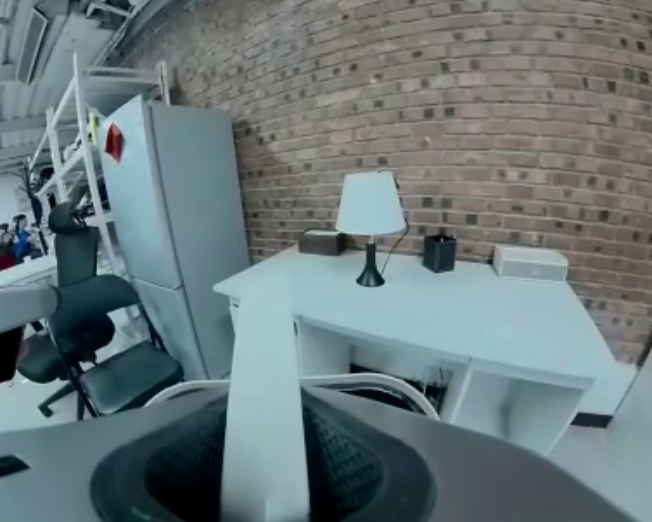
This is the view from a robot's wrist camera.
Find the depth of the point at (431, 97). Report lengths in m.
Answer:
0.914
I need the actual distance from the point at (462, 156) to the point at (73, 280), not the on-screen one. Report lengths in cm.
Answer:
197.2
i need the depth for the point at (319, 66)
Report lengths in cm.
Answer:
102.1
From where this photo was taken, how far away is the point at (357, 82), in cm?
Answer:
99.4
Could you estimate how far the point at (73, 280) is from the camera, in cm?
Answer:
101.3
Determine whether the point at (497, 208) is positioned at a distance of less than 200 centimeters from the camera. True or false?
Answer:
true
